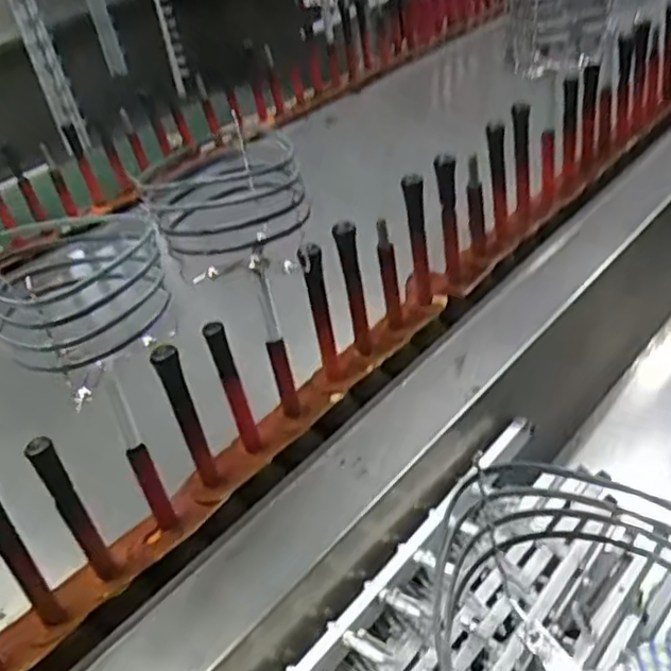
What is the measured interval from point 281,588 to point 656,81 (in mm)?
940

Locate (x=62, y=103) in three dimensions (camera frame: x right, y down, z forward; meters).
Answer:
(-0.927, -0.787, 2.421)

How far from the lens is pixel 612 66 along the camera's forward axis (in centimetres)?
94.3

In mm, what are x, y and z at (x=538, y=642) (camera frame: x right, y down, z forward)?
(94, 143, 331)

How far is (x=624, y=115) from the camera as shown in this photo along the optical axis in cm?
108.2

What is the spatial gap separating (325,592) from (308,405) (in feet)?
0.551

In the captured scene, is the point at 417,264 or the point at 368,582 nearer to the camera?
the point at 368,582

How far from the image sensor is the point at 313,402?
0.679m

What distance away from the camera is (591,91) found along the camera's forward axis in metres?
0.928

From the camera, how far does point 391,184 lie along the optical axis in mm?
1563

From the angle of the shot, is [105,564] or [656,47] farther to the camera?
[656,47]

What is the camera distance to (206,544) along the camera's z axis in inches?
23.99

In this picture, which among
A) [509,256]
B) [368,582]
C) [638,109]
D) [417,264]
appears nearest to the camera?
[368,582]

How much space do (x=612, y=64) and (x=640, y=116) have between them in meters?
0.191

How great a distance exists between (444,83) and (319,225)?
1.411ft

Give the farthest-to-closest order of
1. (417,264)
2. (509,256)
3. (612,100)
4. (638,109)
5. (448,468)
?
(638,109) → (612,100) → (509,256) → (417,264) → (448,468)

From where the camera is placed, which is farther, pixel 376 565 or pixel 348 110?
pixel 348 110

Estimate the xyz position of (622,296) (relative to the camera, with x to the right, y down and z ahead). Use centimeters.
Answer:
(40.4, -5.5, 100.5)

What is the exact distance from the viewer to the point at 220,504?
0.609 meters

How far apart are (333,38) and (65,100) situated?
1.267 m

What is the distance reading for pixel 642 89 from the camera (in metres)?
1.063

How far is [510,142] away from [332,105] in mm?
722

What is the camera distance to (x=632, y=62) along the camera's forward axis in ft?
3.283
